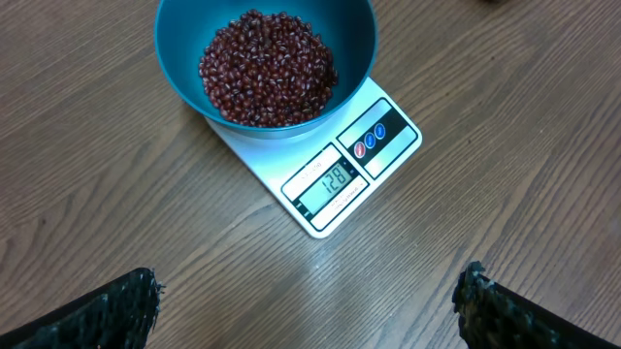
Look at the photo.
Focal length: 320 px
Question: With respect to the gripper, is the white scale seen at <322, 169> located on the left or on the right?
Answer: right

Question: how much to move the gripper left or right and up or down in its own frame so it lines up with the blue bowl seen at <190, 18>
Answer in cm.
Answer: left: 10.3 / up: 7.5

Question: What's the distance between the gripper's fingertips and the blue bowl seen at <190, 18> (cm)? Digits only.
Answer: 25.9

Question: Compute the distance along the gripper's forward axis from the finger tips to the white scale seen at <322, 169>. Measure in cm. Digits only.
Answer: 19.9

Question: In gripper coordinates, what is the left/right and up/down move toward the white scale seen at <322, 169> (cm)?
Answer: right: 1.0 / down: 5.3

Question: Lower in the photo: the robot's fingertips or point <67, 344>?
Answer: point <67, 344>

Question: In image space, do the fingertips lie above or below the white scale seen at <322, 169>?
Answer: below

